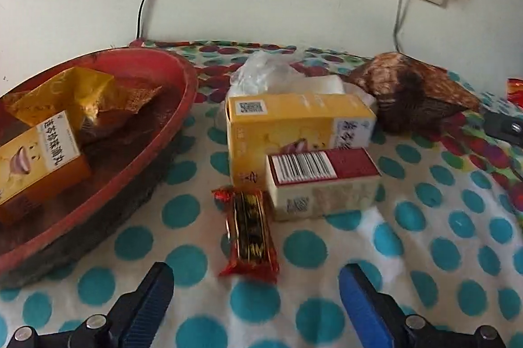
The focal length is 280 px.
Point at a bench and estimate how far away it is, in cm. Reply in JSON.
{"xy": [417, 275], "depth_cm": 13.2}
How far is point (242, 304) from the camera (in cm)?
12.5
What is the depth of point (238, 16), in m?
0.346
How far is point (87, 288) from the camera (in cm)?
12.6
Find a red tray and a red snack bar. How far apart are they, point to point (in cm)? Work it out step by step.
Red tray: pixel (166, 145), depth: about 15.2 cm
Red snack bar: pixel (250, 233), depth: about 13.5 cm
Gap in the image plane: about 6.8 cm
Depth gap = 15.2 - 13.5 = 1.7 cm
Distance = sqrt(gap in the image plane^2 + depth gap^2) = sqrt(6.8^2 + 1.7^2) = 7.0 cm
